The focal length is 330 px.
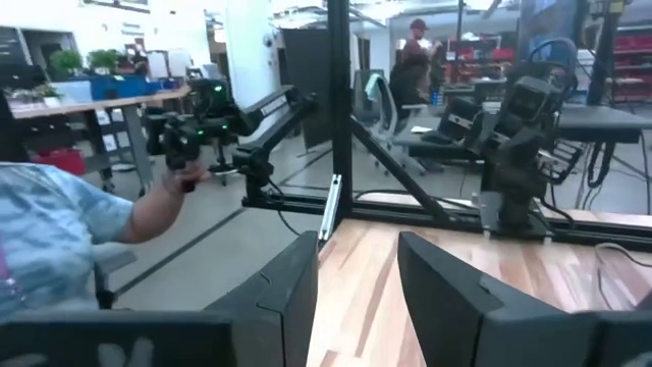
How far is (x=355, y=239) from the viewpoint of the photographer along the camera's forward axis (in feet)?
2.266

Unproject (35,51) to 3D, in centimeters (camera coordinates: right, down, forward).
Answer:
(-315.8, -144.6, 355.2)

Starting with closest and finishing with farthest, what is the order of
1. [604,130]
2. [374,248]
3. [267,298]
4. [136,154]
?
[267,298]
[374,248]
[604,130]
[136,154]

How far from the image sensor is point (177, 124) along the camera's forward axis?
574 mm

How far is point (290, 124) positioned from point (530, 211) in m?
0.593

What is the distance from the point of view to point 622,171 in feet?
10.904

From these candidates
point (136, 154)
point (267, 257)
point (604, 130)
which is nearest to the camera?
point (604, 130)

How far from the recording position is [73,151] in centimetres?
281.4

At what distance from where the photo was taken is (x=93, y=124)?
3364 mm

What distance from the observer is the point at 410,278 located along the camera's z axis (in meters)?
0.093

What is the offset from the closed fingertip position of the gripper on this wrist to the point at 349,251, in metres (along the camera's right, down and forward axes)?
(0.034, 0.110, 0.538)

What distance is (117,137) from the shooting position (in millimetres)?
3533

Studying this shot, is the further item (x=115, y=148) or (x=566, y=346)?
(x=115, y=148)

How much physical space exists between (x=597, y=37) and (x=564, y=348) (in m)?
1.713

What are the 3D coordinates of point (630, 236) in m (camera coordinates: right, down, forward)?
(0.572, 0.096, 0.620)

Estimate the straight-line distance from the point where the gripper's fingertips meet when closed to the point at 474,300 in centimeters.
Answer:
5.0

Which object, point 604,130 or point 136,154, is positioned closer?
point 604,130

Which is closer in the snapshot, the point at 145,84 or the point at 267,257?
the point at 267,257

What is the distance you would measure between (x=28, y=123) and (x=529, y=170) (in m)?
3.399

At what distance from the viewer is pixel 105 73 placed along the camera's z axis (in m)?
3.098

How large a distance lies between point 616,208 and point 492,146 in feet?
9.732

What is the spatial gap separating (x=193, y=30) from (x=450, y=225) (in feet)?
15.146

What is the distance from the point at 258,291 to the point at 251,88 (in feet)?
15.242

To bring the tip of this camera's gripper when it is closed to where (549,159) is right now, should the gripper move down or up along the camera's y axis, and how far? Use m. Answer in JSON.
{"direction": "up", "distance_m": 0.053}

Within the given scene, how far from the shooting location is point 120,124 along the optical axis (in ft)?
11.357

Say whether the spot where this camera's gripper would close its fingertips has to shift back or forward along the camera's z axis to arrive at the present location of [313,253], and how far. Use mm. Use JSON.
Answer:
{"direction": "back", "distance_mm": 21}

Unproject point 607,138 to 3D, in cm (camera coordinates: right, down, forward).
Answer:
(87.4, -14.7, 102.2)
